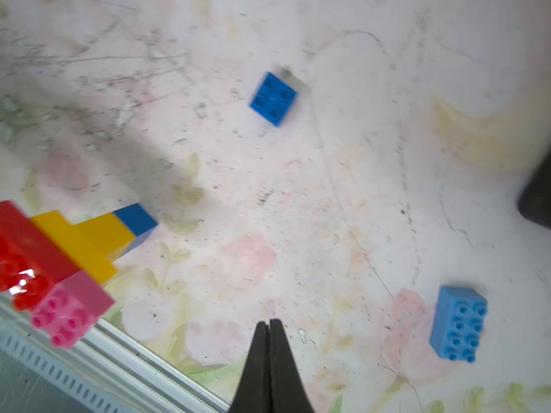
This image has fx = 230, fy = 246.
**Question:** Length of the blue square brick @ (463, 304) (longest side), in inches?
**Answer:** 2.7in

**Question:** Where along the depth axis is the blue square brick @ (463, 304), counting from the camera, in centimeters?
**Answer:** 21.4cm

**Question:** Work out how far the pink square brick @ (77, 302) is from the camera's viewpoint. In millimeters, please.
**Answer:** 145mm

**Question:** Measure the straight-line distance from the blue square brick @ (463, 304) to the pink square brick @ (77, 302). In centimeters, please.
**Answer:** 31.0cm

